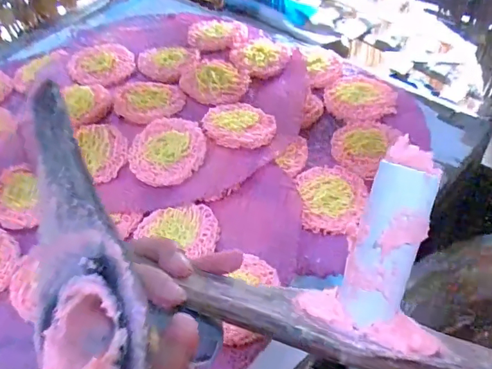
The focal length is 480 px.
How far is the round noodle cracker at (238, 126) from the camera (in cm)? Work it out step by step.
Endpoints: (202, 124), (276, 126)
Actual size ≈ 8.1 cm
Apparent size = sqrt((276 - 202)^2 + (126 - 124)^2) = 74 px
Depth = focal length * actual size / apparent size = 480 * 8.1 / 74 = 52.5 cm
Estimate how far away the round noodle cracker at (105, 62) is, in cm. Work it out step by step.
Endpoints: (68, 72), (134, 59)
Actual size ≈ 8.6 cm
Apparent size = sqrt((134 - 68)^2 + (72 - 59)^2) = 67 px
Depth = focal length * actual size / apparent size = 480 * 8.6 / 67 = 61.6 cm
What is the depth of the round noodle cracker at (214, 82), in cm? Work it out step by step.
Endpoints: (178, 82), (250, 82)
Actual size ≈ 8.6 cm
Apparent size = 250 - 178 = 72 px
Depth = focal length * actual size / apparent size = 480 * 8.6 / 72 = 57.3 cm
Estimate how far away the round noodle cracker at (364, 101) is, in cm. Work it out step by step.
Endpoints: (323, 99), (397, 96)
Actual size ≈ 8.9 cm
Apparent size = sqrt((397 - 323)^2 + (99 - 96)^2) = 74 px
Depth = focal length * actual size / apparent size = 480 * 8.9 / 74 = 57.7 cm
